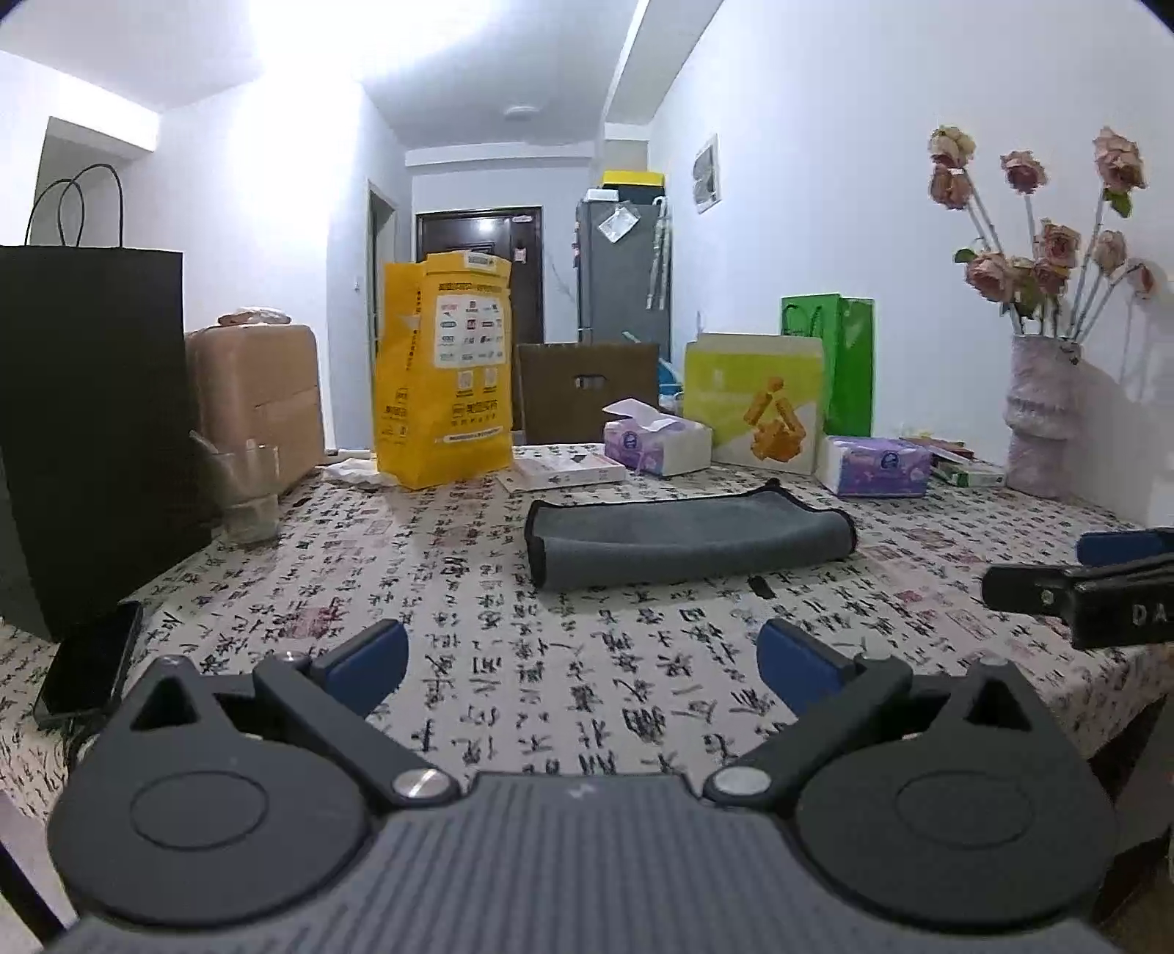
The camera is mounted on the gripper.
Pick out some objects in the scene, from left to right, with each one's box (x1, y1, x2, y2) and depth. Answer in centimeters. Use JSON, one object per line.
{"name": "clear plastic cup", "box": [208, 443, 280, 545], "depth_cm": 48.8}
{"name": "yellow bag", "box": [374, 252, 512, 489], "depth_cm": 67.3}
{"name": "brown cardboard box", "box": [517, 343, 659, 444], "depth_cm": 146.8}
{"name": "gray cloth", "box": [525, 480, 856, 590], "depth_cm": 46.9}
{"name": "gray refrigerator", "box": [577, 201, 671, 360], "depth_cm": 318.3}
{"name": "yellow green box", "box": [683, 334, 824, 475], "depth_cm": 74.7}
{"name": "green paper bag", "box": [781, 294, 874, 437], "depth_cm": 74.0}
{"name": "purple tissue pack", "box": [816, 436, 933, 498], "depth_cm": 61.5}
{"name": "dried pink rose", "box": [929, 126, 975, 169], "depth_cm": 53.6}
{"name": "dried pink rose", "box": [929, 165, 972, 210], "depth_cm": 55.8}
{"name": "dried pink rose", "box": [965, 252, 1016, 303], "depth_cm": 50.3}
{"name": "pink vase", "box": [1005, 335, 1081, 498], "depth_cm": 57.2}

